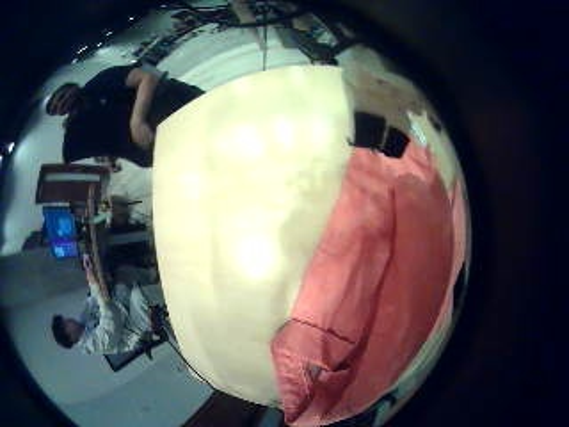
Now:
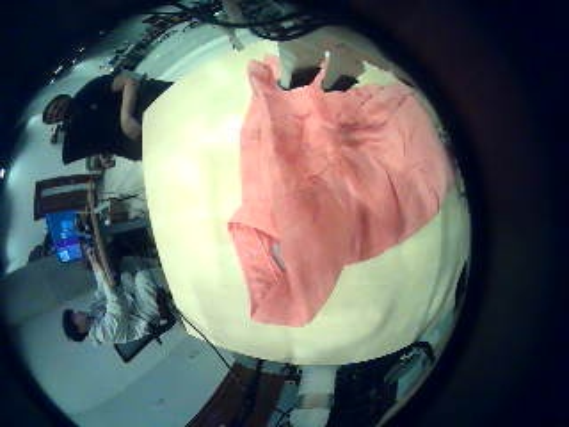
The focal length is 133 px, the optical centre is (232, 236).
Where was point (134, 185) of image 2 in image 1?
[139, 189]
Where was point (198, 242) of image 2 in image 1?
[222, 326]
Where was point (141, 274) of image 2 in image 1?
[137, 290]
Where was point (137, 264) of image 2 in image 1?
[134, 277]
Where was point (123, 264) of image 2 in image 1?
[119, 273]
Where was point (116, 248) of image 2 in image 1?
[113, 251]
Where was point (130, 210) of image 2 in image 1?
[132, 213]
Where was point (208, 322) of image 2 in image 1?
[217, 376]
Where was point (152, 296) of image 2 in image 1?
[146, 313]
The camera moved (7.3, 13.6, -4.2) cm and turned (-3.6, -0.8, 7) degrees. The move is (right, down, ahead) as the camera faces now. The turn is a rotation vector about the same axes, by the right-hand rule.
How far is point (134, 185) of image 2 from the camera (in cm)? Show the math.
Match in image 1: (139, 189)
Lens distortion: too large to triangulate
Estimated depth ≈ 168.8 cm
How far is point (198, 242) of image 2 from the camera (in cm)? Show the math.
Match in image 1: (222, 326)
Lens distortion: too large to triangulate
Estimated depth ≈ 26.1 cm
